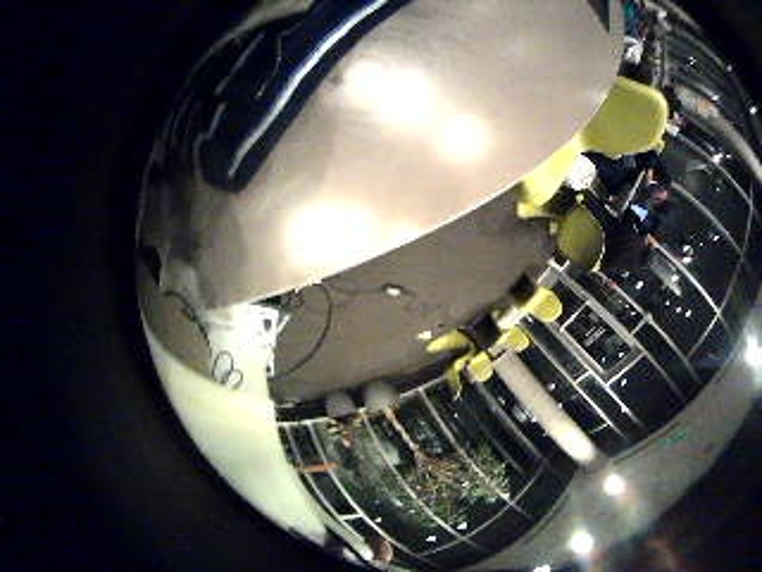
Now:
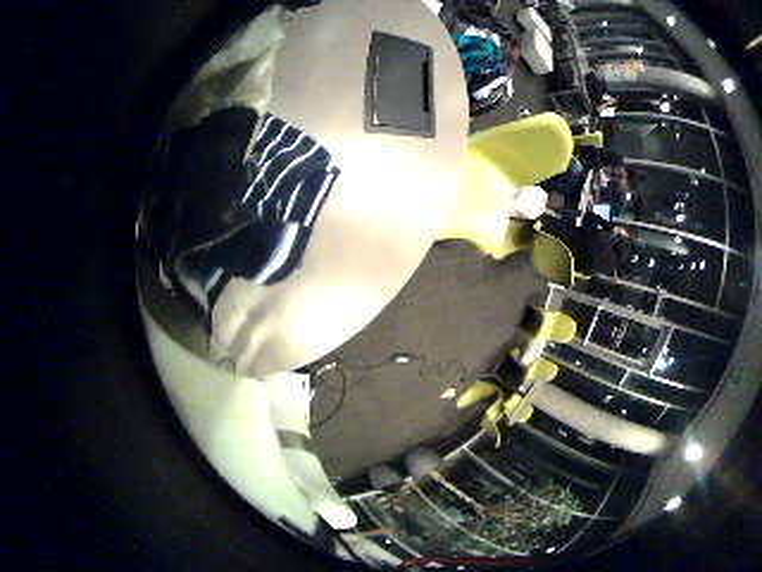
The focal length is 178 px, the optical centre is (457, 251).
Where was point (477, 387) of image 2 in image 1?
[452, 336]
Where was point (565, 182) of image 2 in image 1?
[613, 169]
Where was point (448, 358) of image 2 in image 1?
[436, 301]
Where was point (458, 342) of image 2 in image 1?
[452, 287]
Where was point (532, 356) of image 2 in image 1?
[508, 322]
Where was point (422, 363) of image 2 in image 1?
[411, 299]
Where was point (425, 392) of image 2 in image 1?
[403, 328]
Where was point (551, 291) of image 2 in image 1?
[548, 269]
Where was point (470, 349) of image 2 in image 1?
[460, 297]
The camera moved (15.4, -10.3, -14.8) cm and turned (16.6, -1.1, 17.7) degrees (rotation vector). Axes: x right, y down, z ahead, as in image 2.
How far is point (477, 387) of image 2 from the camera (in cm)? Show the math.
Same point in image 1: (452, 336)
Lens distortion: too large to triangulate
Depth by eye: about 210.1 cm
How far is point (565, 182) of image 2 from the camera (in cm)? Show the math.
Same point in image 1: (613, 169)
Lens distortion: too large to triangulate
Depth by eye: about 165.9 cm
